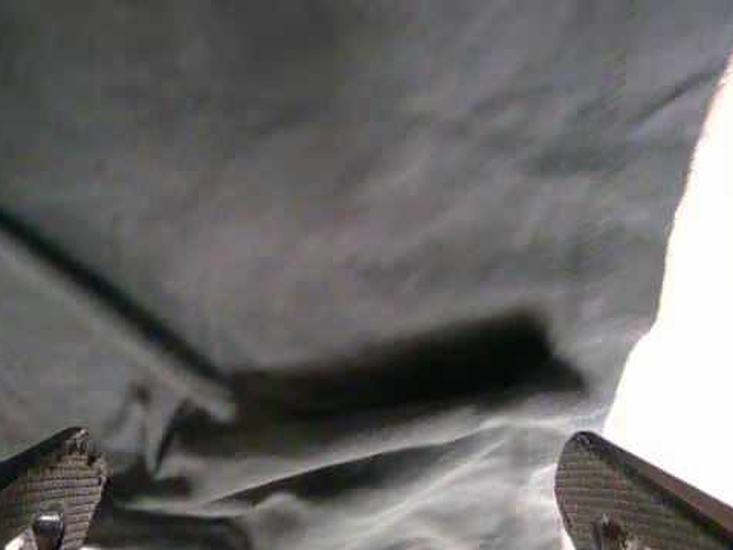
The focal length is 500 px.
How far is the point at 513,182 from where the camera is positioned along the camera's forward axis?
14.8cm

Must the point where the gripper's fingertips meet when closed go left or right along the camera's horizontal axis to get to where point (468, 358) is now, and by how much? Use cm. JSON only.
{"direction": "right", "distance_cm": 4.4}

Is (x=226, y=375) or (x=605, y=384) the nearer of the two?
(x=605, y=384)

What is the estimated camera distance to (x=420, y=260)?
0.165 meters

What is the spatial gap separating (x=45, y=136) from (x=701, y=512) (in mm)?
191

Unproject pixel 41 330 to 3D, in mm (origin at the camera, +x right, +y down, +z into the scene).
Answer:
(-139, 24, 201)

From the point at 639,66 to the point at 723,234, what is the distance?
0.182 ft

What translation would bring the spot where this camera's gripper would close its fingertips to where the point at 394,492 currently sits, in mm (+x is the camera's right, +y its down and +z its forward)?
(19, 57, 114)

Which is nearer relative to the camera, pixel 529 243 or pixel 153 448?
pixel 529 243

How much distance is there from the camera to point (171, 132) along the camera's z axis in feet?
0.496

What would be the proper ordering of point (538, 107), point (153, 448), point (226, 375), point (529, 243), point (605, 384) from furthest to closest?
point (153, 448), point (226, 375), point (605, 384), point (529, 243), point (538, 107)

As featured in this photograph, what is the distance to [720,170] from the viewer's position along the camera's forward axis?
0.458ft

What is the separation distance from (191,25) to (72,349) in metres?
0.146

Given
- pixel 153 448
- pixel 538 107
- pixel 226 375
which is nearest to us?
pixel 538 107

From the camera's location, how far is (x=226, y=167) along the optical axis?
0.156m

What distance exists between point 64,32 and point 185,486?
0.189 meters

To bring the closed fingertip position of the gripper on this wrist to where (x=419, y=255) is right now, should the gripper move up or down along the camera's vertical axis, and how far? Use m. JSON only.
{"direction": "up", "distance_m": 0.041}

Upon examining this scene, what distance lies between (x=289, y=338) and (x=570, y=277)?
0.329ft

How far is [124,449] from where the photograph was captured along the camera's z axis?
0.226 metres

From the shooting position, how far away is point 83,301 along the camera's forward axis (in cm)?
18.9

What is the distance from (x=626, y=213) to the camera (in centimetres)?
14.9

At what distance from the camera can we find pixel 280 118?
0.477 ft

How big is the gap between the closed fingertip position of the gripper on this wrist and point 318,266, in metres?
0.085

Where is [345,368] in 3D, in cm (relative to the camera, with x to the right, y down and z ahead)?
(-0.8, 3.6, 19.1)

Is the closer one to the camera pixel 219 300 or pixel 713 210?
pixel 713 210

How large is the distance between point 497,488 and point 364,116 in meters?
0.160

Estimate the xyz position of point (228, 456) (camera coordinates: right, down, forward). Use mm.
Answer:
(-60, 79, 212)
